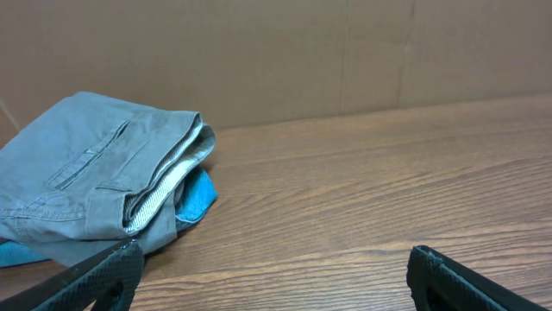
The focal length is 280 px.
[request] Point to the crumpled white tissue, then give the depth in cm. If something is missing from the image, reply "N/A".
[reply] N/A
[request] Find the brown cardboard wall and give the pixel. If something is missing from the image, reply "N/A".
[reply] 285,52
